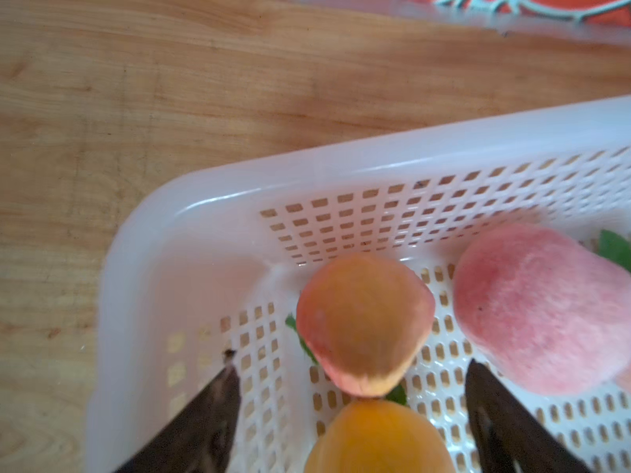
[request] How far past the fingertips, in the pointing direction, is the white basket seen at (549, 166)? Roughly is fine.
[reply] About 5cm along the axis.
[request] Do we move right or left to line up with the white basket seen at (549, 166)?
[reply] Right!
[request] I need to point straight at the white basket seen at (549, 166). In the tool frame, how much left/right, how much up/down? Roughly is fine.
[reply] Move 9cm to the right and 6cm up.
